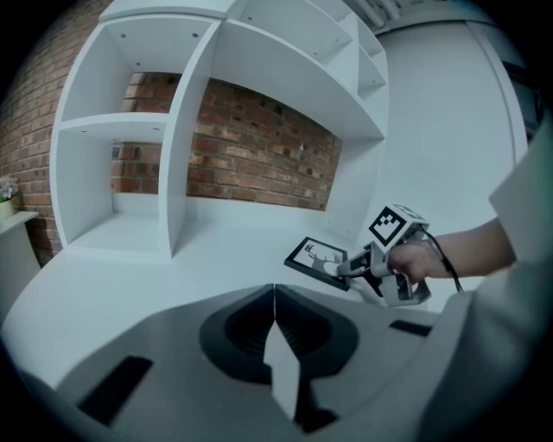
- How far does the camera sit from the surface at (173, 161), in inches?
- ~7.2 inches.
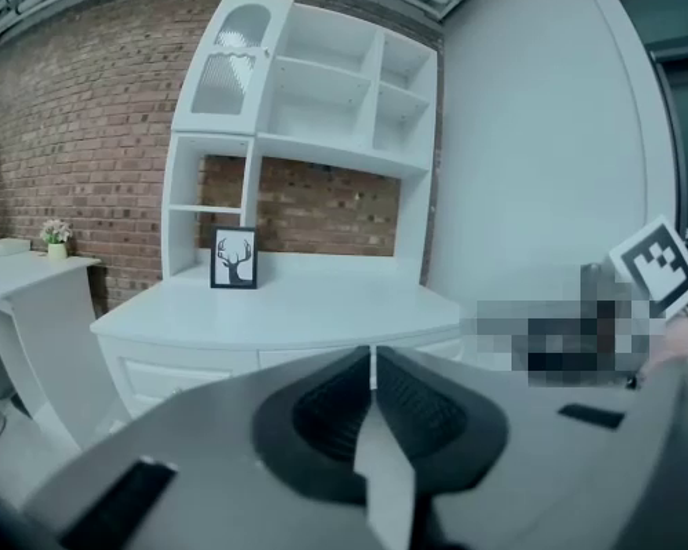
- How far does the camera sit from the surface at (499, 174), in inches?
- ~28.3 inches.
